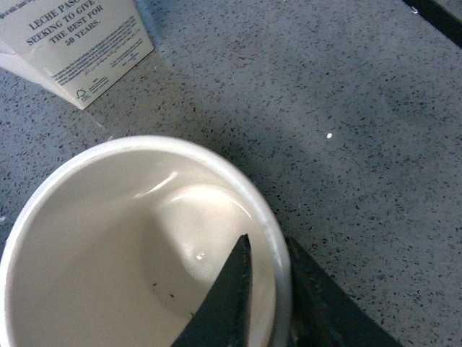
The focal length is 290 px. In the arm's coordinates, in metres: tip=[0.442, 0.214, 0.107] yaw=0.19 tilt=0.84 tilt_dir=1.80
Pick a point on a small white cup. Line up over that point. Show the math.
Small white cup: pixel (90, 264)
Where the gripper would land: (253, 241)
Gap right in the picture ≈ -0.070 m
Gap up in the picture ≈ -0.008 m
Picture right, in the arm's axes = (cos(yaw), sin(yaw)) = (cos(0.19), sin(0.19)) = (0.982, 0.189)
Picture up, in the arm's axes = (-sin(yaw), cos(yaw)) = (-0.189, 0.982)
Move = gap right · picture right + gap up · picture up = -0.070 · (0.982, 0.189) + (-0.008) · (-0.189, 0.982) = (-0.067, -0.021) m
Target = tip + move = (0.442, 0.214) + (-0.067, -0.021) = (0.375, 0.193) m
Distance to move = √((-0.067)² + (-0.021)²) = 0.070 m
Lined up before moving (within 0.02 m)? 0.070 ≥ 0.02, so no
